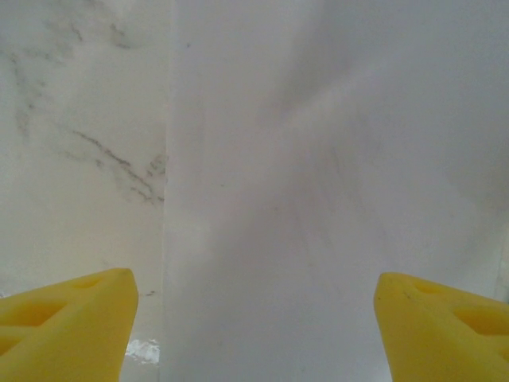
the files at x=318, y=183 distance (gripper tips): 0.063 metres
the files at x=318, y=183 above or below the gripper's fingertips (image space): above
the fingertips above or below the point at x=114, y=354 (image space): above
